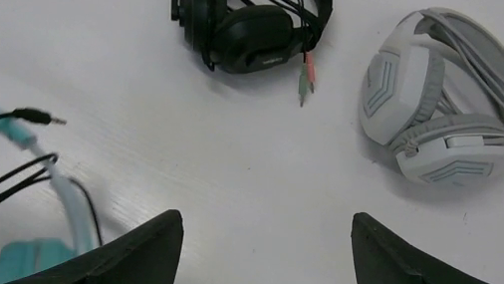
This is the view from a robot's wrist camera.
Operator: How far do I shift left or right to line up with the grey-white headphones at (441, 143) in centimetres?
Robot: 14.5 centimetres right
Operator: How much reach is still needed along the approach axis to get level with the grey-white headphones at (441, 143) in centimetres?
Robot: ~15.5 centimetres
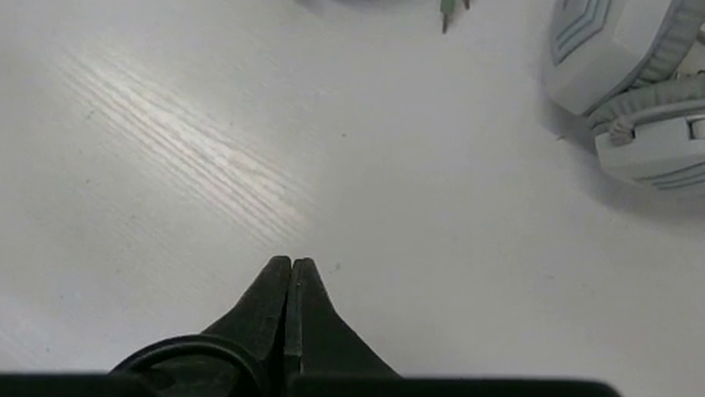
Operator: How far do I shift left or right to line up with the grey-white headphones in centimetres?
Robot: 16.1 centimetres right
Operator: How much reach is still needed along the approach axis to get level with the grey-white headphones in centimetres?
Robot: ~17.8 centimetres
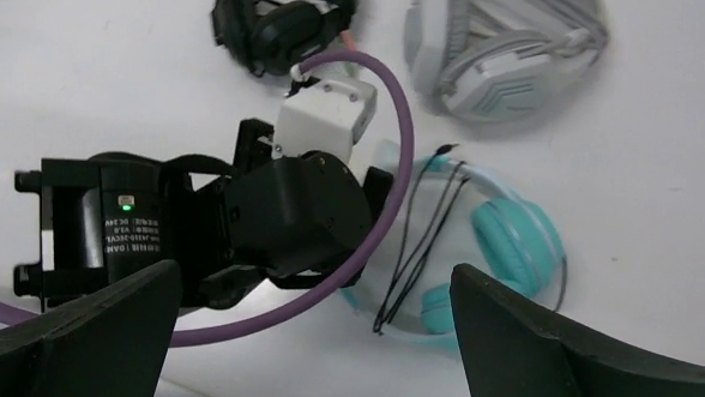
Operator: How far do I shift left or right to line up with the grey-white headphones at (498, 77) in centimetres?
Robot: 14.7 centimetres right
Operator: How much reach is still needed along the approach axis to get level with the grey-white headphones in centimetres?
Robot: ~26.9 centimetres
